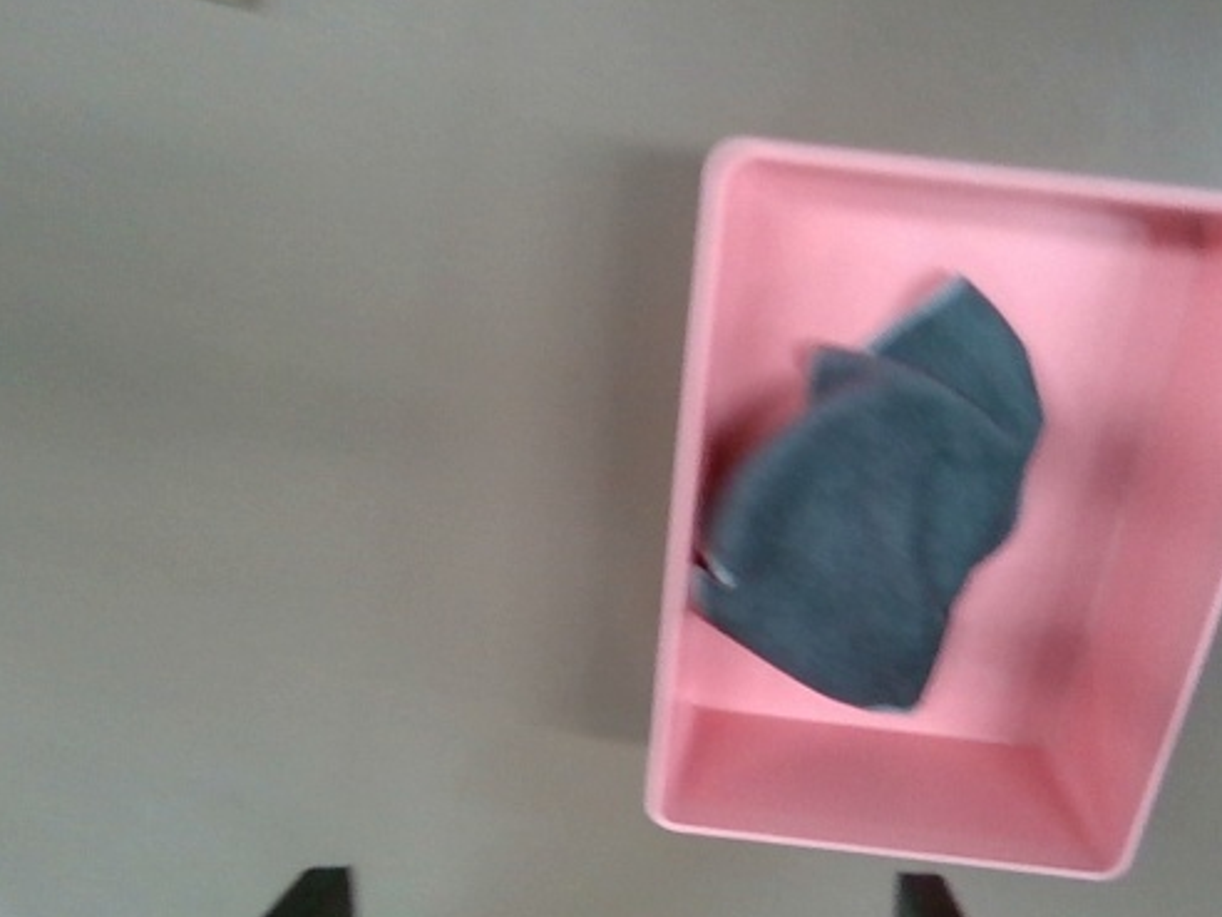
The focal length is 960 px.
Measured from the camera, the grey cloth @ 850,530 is 0.494 m away.
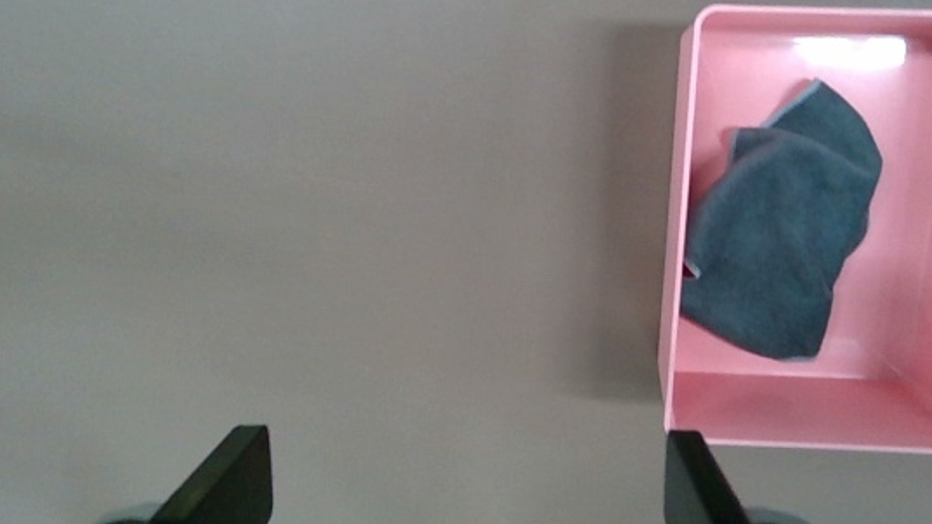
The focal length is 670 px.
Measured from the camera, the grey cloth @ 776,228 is 0.545 m away.
